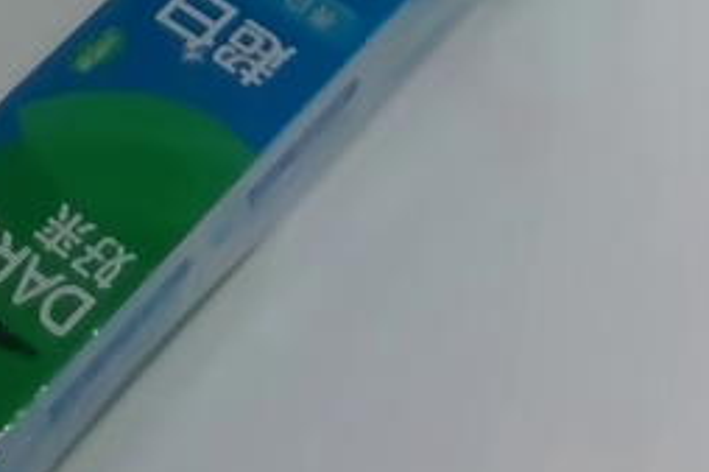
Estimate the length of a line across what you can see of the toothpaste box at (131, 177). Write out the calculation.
Actual size ≈ 6.3 cm
Endpoints: (25, 81), (230, 267)
Size in pixels = √((230 − 25)² + (267 − 81)²) = 277 px
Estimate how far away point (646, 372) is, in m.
0.398
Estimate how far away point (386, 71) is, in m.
0.418
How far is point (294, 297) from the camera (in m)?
0.406
